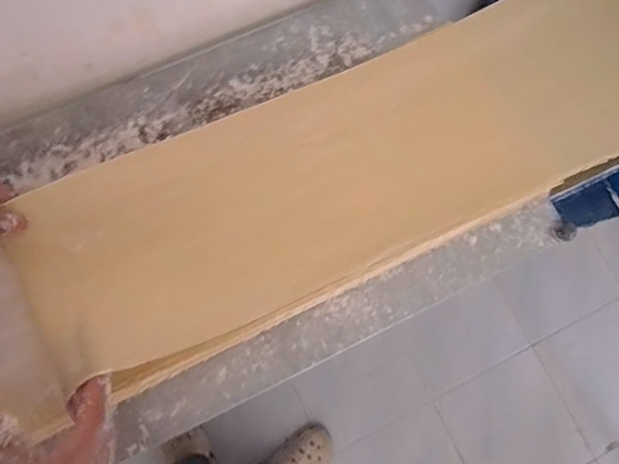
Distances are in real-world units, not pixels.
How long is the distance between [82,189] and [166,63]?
18.0 cm

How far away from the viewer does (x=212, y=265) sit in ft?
1.665

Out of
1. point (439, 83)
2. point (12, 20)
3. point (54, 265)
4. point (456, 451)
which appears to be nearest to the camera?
point (12, 20)

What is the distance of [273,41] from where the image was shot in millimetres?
571

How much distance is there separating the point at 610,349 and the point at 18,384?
1.350m

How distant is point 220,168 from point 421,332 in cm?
91.9

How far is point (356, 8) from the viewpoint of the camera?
22.86 inches

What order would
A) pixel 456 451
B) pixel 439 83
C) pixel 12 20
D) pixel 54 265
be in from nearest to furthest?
pixel 12 20 < pixel 54 265 < pixel 439 83 < pixel 456 451

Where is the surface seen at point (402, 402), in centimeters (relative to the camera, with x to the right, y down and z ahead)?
(24.2, 43.2, 127.9)

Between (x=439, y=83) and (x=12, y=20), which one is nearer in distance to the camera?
(x=12, y=20)

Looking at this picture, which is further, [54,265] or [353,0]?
[353,0]

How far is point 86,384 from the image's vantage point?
42.9 centimetres

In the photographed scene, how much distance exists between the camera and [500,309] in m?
1.283

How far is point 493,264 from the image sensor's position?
53.6 centimetres

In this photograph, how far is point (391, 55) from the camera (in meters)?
0.557

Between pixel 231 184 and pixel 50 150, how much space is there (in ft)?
0.701

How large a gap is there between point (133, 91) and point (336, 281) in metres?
0.325

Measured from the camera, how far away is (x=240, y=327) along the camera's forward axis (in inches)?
19.46

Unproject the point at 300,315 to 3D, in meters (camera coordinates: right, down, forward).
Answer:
(-0.009, 0.087, 0.527)

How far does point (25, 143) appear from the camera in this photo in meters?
0.544

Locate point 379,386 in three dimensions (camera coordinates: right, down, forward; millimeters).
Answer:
(185, 396, 1292)

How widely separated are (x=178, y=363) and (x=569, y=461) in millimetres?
1185
